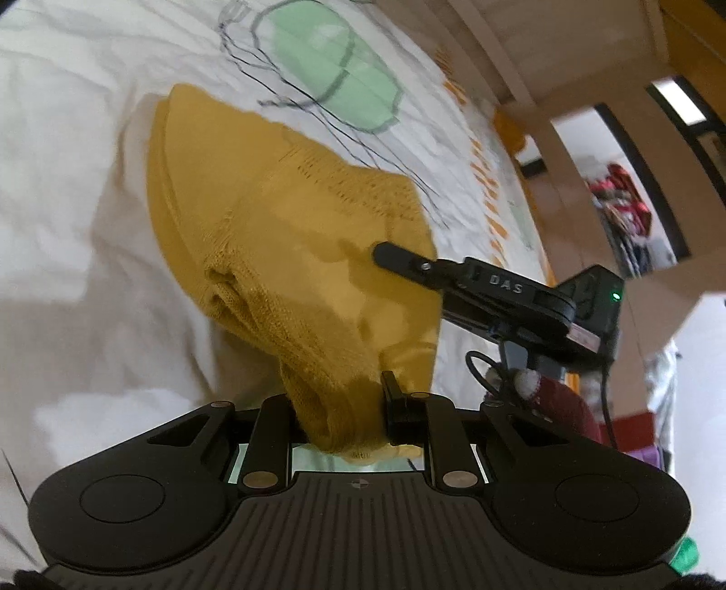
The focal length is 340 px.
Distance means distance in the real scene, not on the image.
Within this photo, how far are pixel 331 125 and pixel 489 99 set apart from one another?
3.548 ft

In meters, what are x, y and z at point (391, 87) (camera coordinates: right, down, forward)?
(0.047, -0.307, 0.409)

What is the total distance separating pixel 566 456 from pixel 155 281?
0.556ft

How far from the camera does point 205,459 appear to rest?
0.065 m

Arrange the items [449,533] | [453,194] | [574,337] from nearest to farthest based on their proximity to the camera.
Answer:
[449,533] → [574,337] → [453,194]

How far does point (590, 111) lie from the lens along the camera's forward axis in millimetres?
955

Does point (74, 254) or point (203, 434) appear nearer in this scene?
point (203, 434)

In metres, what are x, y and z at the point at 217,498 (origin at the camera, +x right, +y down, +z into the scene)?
(-0.027, 0.037, 0.052)

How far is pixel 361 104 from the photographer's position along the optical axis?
0.358m

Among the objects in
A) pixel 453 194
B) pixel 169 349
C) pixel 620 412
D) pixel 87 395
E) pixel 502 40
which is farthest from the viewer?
pixel 502 40

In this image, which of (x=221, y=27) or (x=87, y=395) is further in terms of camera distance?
(x=221, y=27)

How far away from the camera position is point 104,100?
0.127m

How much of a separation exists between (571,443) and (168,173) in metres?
0.170

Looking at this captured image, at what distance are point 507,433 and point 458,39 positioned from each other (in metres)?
1.293

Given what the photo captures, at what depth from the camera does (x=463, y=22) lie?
0.813 metres

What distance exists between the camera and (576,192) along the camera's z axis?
36.74 inches

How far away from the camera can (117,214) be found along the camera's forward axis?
130mm

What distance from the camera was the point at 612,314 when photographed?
0.212 metres

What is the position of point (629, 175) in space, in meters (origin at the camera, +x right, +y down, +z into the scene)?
(1.347, -0.635, 1.187)

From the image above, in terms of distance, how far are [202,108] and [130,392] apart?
0.137 meters

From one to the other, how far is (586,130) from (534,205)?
2.026 ft

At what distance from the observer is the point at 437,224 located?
396 mm

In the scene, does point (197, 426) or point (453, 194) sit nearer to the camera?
point (197, 426)
